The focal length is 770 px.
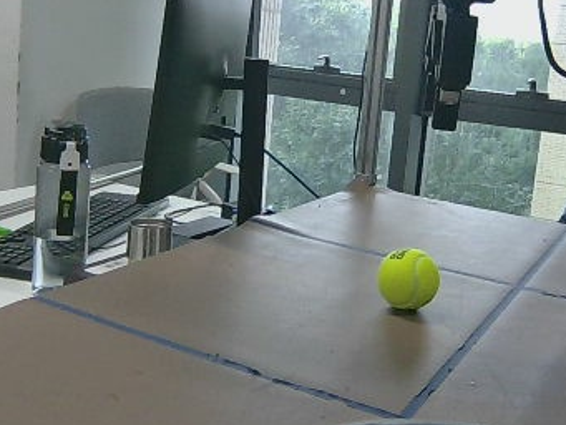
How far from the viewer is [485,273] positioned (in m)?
0.993

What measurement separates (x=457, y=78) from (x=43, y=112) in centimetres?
201.5

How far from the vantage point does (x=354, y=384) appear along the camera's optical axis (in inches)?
26.14

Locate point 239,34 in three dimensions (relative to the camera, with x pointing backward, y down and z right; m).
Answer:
(-1.366, -0.318, -0.077)

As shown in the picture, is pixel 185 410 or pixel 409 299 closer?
pixel 185 410

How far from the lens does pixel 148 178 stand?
41.83 inches

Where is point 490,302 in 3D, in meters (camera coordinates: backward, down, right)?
(-0.888, 0.104, 0.239)

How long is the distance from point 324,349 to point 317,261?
0.273m

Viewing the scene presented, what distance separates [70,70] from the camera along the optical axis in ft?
8.179

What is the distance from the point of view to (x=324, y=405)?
62.5cm

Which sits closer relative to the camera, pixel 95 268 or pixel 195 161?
pixel 95 268

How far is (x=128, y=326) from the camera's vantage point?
75.0 cm

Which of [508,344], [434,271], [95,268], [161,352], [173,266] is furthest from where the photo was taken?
[95,268]

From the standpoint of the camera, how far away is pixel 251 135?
1.276 meters

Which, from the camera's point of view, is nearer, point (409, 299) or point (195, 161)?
point (409, 299)

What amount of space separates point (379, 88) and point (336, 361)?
787 millimetres

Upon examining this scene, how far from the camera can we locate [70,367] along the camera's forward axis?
65.8 centimetres

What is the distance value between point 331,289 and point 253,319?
136mm

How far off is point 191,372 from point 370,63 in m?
0.858

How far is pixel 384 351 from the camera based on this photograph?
28.86 inches

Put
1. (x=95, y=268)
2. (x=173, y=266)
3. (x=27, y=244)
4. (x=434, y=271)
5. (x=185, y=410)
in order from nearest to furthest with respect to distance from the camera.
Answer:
(x=185, y=410), (x=434, y=271), (x=173, y=266), (x=95, y=268), (x=27, y=244)

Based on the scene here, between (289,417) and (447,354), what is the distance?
0.203 m

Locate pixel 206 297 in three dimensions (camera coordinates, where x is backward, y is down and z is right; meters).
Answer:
(-0.833, 0.089, -0.080)
